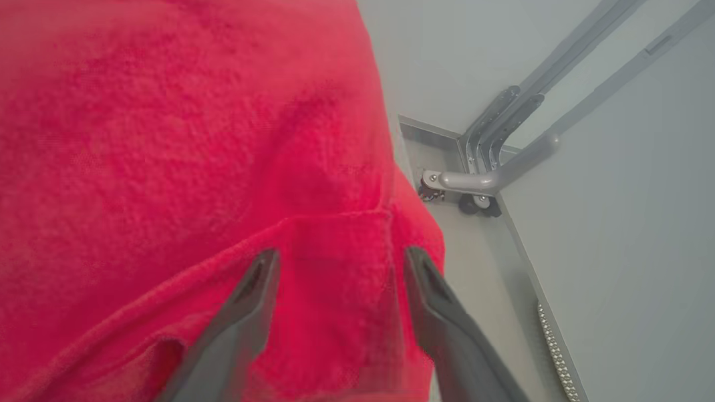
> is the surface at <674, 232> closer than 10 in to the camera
No
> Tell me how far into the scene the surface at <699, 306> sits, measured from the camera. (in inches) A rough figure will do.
Roughly 14 in
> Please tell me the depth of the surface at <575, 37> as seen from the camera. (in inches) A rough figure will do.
Roughly 24 in
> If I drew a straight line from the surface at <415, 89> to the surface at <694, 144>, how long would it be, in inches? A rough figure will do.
Roughly 18 in
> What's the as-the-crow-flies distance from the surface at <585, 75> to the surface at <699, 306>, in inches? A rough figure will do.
Roughly 17 in
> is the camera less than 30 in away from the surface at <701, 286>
Yes
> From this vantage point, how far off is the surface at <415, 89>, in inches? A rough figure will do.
Roughly 29 in
